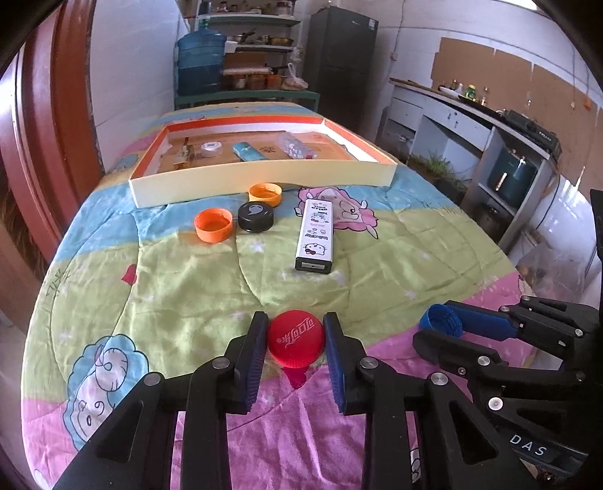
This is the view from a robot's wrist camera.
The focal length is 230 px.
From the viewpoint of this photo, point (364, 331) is 13 cm away.
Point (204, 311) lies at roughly 13 cm from the camera.
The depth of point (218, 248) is 16 cm.
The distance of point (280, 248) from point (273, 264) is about 2 cm.
